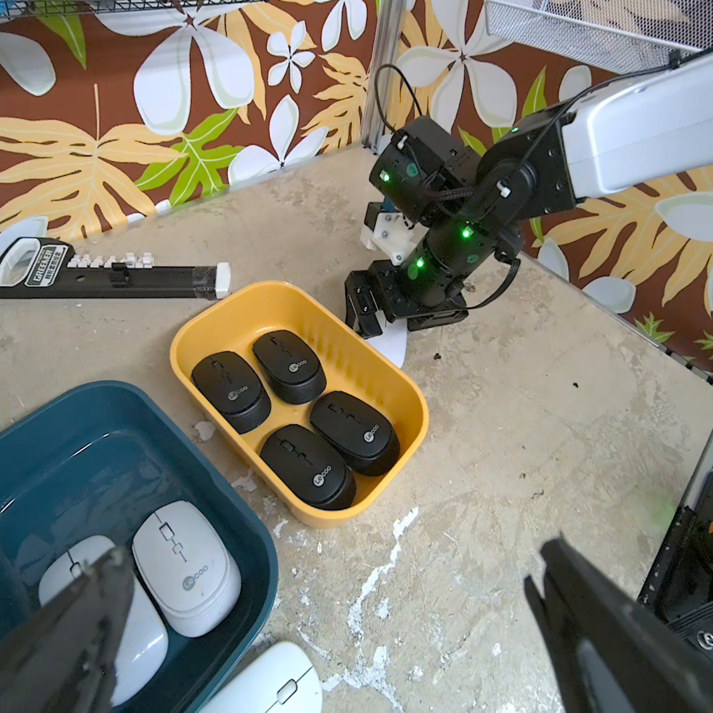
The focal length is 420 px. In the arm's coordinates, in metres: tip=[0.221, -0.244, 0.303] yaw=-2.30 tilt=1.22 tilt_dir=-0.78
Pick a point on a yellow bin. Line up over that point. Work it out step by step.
Yellow bin: at (333, 335)
Where the gripper would land: (292, 686)
Error right in the image ≈ 0.022 m
Error up in the image ≈ 0.289 m
Image right, in the arm's axes = (cos(yaw), sin(yaw)) = (cos(-2.30), sin(-2.30)) = (-0.666, -0.746)
Image up, in the arm's axes = (-sin(yaw), cos(yaw)) = (0.746, -0.666)
Move = error right × image right + error up × image up = 0.022 × (-0.666, -0.746) + 0.289 × (0.746, -0.666) = (0.201, -0.209) m
Target = tip + move = (0.221, -0.244) + (0.201, -0.209) = (0.422, -0.453) m
Distance to move = √(0.201² + (-0.209)²) = 0.290 m
Lined up already (within 0.02 m)? 0.290 ≥ 0.02, so no
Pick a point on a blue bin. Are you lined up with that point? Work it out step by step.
Blue bin: at (60, 458)
Where the gripper would land: (292, 686)
Error right in the image ≈ -0.221 m
Error up in the image ≈ 0.153 m
Image right, in the arm's axes = (cos(yaw), sin(yaw)) = (cos(-2.30), sin(-2.30)) = (-0.666, -0.746)
Image up, in the arm's axes = (-sin(yaw), cos(yaw)) = (0.746, -0.666)
Move = error right × image right + error up × image up = -0.221 × (-0.666, -0.746) + 0.153 × (0.746, -0.666) = (0.261, 0.063) m
Target = tip + move = (0.221, -0.244) + (0.261, 0.063) = (0.482, -0.181) m
Distance to move = √(0.261² + 0.063²) = 0.268 m
Lined up (within 0.02 m)? 0.268 ≥ 0.02, so no
